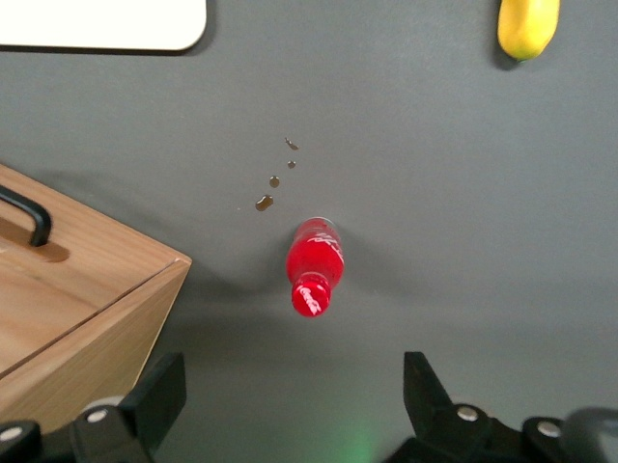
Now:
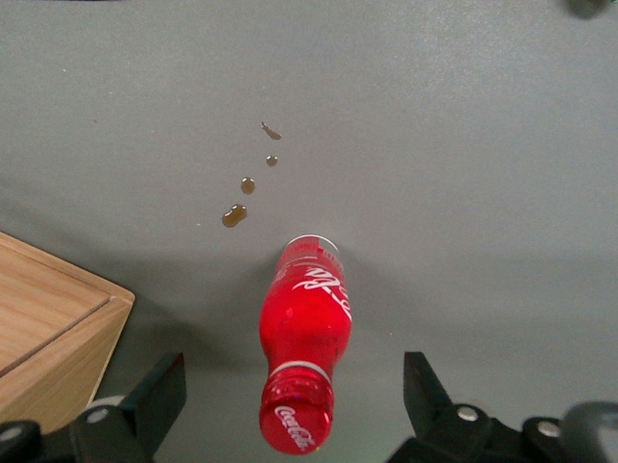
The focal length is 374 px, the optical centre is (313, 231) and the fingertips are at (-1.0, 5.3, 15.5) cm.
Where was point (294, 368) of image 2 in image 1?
[309, 274]
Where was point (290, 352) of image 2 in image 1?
[306, 268]
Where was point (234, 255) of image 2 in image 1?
[263, 231]
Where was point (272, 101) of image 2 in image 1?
[293, 124]
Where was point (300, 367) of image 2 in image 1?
[312, 274]
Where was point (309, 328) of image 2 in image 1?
[317, 260]
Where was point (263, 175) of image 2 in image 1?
[285, 174]
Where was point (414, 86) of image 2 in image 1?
[391, 113]
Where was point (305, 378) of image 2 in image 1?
[315, 278]
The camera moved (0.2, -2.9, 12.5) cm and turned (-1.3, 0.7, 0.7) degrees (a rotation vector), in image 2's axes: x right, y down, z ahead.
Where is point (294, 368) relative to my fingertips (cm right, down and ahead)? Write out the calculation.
In image 1: (309, 274)
Lens distortion: small
With the camera's turn undone = (309, 274) rotated by (1.3, -0.7, -0.7) degrees = (305, 266)
Parallax in y = 266 - 368 = -102 px
Pixels from centre = 266 - 231 = 35 px
Depth = (focal length * move down - pixels from centre * move ahead) / parallax = (374 * (-2.9) - 35 * 12.5) / (-102) = (-1084.6 - 437.5) / (-102) = -1522.1 / (-102) = 14.9 cm
Right of the camera = (x - centre x) * depth / focal length = (294 - 313) * 14.9 / 374 = -0.8 cm
Down from the camera = (y - centre y) * depth / focal length = (368 - 231) * 14.9 / 374 = 5.5 cm
From the fingertips = (right, down, depth) - fingertips = (-0.8, 5.5, 14.9) - (-1.0, 5.3, 15.5) = (0.2, 0.2, -0.6) cm
Between the fingers? yes
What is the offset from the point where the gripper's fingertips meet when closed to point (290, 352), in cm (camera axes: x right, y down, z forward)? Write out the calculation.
In image 1: (306, 268)
Lens distortion: small
With the camera's turn undone = (306, 268) rotated by (1.3, -0.7, -0.7) degrees = (302, 260)
Parallax in y = 260 - 352 = -92 px
Pixels from centre = 260 - 231 = 29 px
Depth = (focal length * move down - pixels from centre * move ahead) / parallax = (374 * (-2.9) - 29 * 12.5) / (-92) = (-1084.6 - 362.5) / (-92) = -1447.1 / (-92) = 15.7 cm
Right of the camera = (x - centre x) * depth / focal length = (290 - 313) * 15.7 / 374 = -1.0 cm
Down from the camera = (y - centre y) * depth / focal length = (352 - 231) * 15.7 / 374 = 5.1 cm
From the fingertips = (right, down, depth) - fingertips = (-1.0, 5.1, 15.7) - (-1.0, 5.3, 15.5) = (0.0, -0.2, 0.2) cm
Between the fingers? yes
